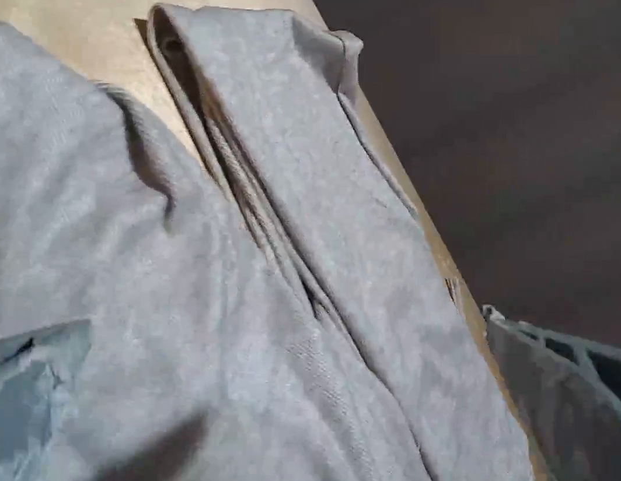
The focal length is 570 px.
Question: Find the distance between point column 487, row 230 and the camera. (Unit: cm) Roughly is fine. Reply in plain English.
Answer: Point column 487, row 230 is at a depth of 119 centimetres.

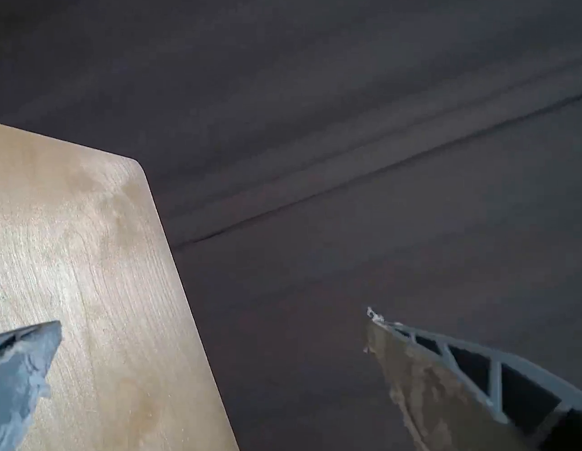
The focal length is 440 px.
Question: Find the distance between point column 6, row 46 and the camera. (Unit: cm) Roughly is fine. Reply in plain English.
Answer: Point column 6, row 46 is at a depth of 112 centimetres.

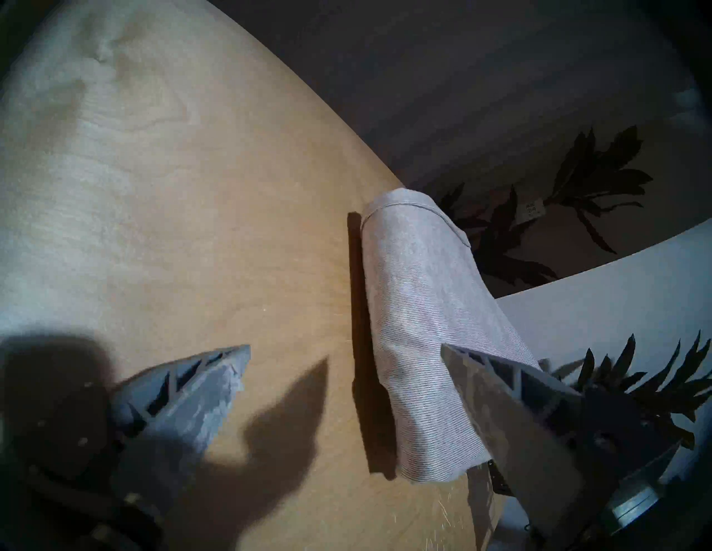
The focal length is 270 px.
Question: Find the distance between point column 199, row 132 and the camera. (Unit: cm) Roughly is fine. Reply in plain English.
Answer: Point column 199, row 132 is at a depth of 15 centimetres.

